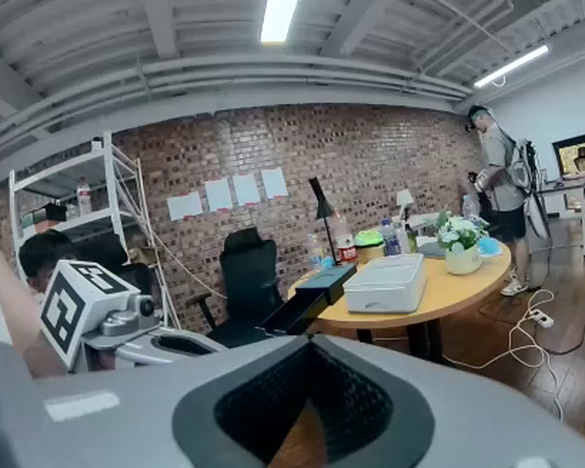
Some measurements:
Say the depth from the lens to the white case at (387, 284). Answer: That's 0.50 m.
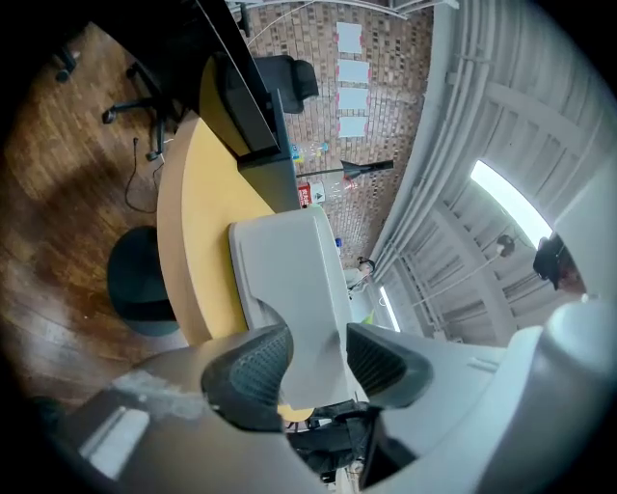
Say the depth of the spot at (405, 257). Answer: That's 2.75 m.
